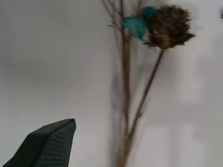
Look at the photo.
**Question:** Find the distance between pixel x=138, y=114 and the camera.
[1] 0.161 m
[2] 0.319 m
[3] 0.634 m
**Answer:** 1

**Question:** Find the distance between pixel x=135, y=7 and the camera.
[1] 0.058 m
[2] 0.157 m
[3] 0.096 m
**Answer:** 2

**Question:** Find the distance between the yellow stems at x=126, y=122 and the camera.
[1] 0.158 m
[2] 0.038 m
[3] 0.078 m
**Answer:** 1

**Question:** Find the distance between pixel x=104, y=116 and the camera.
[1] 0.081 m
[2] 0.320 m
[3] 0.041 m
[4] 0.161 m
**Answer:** 4

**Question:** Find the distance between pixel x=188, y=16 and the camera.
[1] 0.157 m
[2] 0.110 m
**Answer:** 1

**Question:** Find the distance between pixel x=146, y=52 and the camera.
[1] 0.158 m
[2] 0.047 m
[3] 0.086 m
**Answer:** 1

